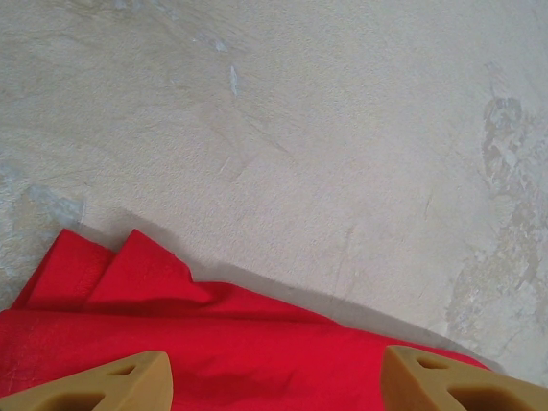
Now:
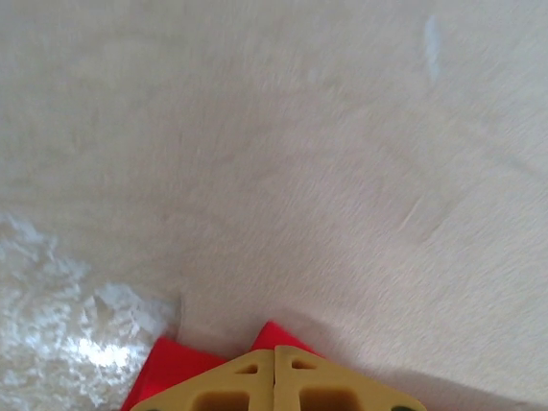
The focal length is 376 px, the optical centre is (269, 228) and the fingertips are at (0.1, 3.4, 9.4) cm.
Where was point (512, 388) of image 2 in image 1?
[285, 278]
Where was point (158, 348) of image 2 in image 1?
[61, 237]
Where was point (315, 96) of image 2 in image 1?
[173, 92]
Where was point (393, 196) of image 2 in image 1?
[215, 153]
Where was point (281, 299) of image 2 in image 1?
[149, 208]
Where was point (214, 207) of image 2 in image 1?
[111, 145]
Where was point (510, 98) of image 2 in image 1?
[272, 111]
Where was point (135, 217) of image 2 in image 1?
[58, 144]
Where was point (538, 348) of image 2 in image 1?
[297, 253]
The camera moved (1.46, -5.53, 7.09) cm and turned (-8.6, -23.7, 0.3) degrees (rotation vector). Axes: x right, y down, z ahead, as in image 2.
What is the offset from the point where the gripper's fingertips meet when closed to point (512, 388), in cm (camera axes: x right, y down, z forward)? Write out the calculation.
Match in image 1: (285, 278)
Lens distortion: small
Corrected for the turn = (285, 278) rotated by (8.6, 23.7, -0.3) degrees = (453, 222)
Shift in y = 222 − 388 = -166 px
Pixels from centre = 222 − 228 = -6 px
Depth = (focal length × move down − pixels from centre × move ahead) / shift = (376 × (-5.53) − (-6) × 7.09) / (-166) = (-2079.28 − (-42.54)) / (-166) = -2036.74 / (-166) = 12.3 cm
Right of the camera ≈ 8.1 cm
Down from the camera ≈ 5.3 cm
From the fingertips = (right, down, depth) − fingertips = (8.1, 5.3, 12.3) − (0.1, 3.4, 9.4) = (8.0, 1.9, 2.9) cm
Between the fingers? no
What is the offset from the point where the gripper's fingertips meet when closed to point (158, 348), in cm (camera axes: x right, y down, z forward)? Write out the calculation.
Match in image 1: (61, 237)
Lens distortion: small
Corrected for the turn = (61, 237) rotated by (8.6, 23.7, -0.3) degrees = (234, 182)
Shift in y = 182 − 348 = -166 px
Pixels from centre = 182 − 228 = -46 px
Depth = (focal length × move down − pixels from centre × move ahead) / shift = (376 × (-5.53) − (-46) × 7.09) / (-166) = (-2079.28 − (-326.14)) / (-166) = -1753.14 / (-166) = 10.6 cm
Right of the camera = (x − centre x) × depth / focal length = (158 − 269) × 10.6 / 376 = -3.1 cm
Down from the camera = (y − centre y) × depth / focal length = (348 − 228) × 10.6 / 376 = 3.4 cm
From the fingertips = (right, down, depth) − fingertips = (-3.1, 3.4, 10.6) − (0.1, 3.4, 9.4) = (-3.2, 0.0, 1.2) cm
Between the fingers? maybe
